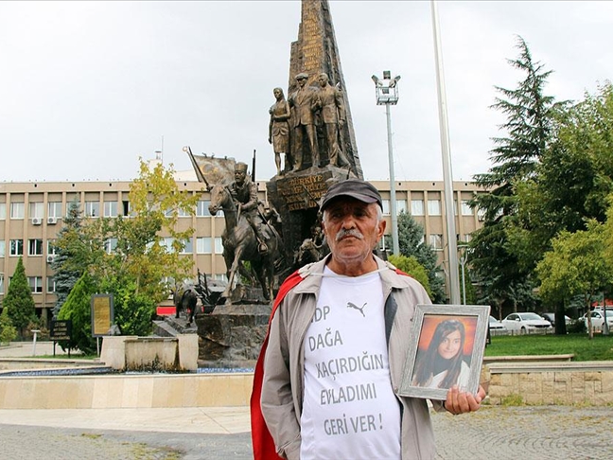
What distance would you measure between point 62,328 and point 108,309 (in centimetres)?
566

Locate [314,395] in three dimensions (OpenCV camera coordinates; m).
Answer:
(0.03, 0.61, 2.62)

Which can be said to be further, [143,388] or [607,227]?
[607,227]

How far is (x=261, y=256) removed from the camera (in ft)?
50.4

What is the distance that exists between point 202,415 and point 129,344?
6.84 m

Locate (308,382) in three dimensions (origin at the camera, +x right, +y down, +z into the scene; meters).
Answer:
(0.01, 0.58, 2.66)

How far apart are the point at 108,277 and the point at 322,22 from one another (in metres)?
24.0

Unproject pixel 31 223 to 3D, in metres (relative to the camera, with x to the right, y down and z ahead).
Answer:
(-25.18, -0.56, 64.85)

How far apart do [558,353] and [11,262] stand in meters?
57.8

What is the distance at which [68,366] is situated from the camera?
18.7 metres

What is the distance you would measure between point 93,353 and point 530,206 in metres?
20.2

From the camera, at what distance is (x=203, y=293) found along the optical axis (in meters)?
21.9

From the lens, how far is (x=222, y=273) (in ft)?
210

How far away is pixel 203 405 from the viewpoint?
11500 mm

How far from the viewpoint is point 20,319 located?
190 feet

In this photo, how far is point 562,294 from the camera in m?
27.4

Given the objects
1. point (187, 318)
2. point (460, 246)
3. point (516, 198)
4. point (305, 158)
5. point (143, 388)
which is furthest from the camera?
point (460, 246)

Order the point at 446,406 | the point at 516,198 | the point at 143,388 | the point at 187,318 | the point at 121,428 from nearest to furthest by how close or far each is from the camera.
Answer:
1. the point at 446,406
2. the point at 121,428
3. the point at 143,388
4. the point at 187,318
5. the point at 516,198

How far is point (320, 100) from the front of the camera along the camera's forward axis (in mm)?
16294

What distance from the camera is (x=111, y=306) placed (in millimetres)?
21457

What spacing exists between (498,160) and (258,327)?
2764cm

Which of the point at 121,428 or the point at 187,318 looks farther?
the point at 187,318

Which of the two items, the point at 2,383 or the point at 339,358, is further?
the point at 2,383
